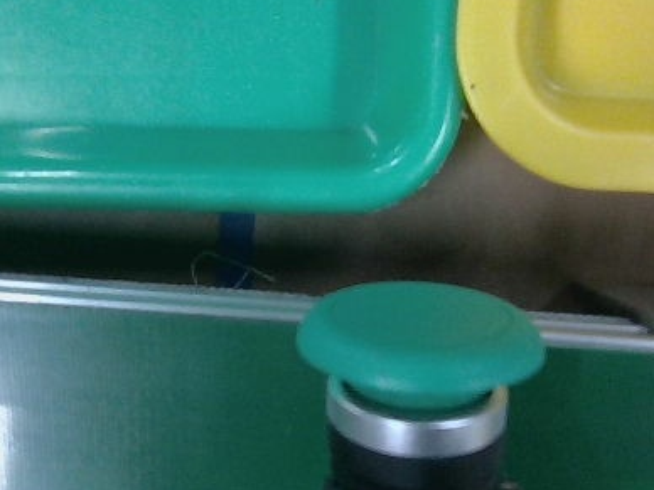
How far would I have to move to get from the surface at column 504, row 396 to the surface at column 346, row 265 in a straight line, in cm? 10.9cm.
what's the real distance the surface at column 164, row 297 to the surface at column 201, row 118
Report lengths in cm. 7.5cm.
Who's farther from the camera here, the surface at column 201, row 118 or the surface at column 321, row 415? The surface at column 201, row 118.
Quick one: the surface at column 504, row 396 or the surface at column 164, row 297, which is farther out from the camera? The surface at column 164, row 297.
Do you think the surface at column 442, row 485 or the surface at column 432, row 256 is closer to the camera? The surface at column 442, row 485.
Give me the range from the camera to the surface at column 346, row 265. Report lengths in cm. 23.0cm.
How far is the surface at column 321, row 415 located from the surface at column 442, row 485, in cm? 4.7cm.
